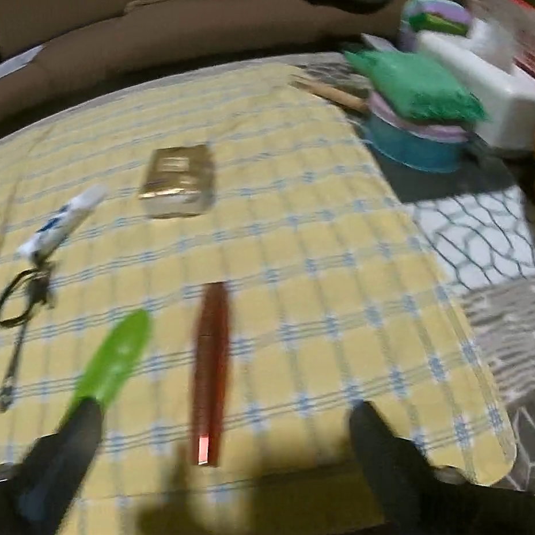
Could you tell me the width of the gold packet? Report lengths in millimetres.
My estimate is 61 millimetres.

